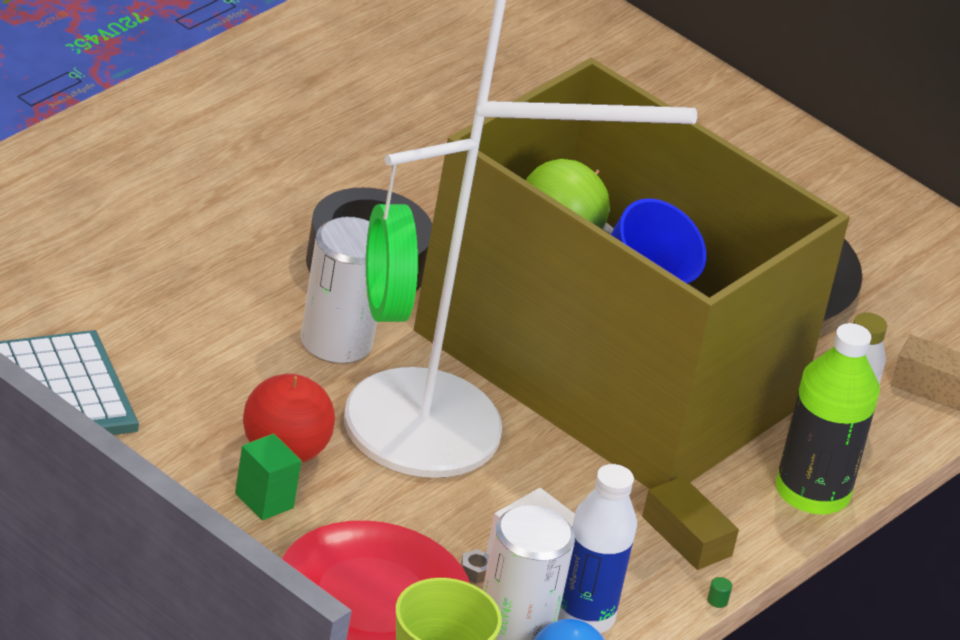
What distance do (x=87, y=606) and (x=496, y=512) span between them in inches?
18.70

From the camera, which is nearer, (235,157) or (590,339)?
(590,339)

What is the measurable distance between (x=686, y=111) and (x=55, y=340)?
25.34 inches

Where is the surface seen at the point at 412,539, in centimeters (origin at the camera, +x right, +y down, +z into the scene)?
(-5.8, 18.8, 359.0)

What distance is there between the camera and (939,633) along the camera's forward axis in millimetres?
4365

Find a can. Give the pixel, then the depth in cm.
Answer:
(339, 294), 372.7 cm

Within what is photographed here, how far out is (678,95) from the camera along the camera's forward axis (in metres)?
4.190

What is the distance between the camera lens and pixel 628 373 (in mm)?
3667

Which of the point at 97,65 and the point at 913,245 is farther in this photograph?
the point at 97,65

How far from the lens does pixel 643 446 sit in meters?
3.692

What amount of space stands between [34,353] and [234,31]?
1.883 feet

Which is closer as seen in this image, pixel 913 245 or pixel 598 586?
pixel 598 586

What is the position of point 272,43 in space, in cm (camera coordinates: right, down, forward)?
(-20.5, -27.3, 415.6)

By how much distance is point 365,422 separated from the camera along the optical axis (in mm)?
3700

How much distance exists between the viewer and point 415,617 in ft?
11.279

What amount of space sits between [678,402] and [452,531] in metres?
0.225

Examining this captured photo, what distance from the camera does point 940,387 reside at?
3.854 meters

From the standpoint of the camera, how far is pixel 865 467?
12.393 ft
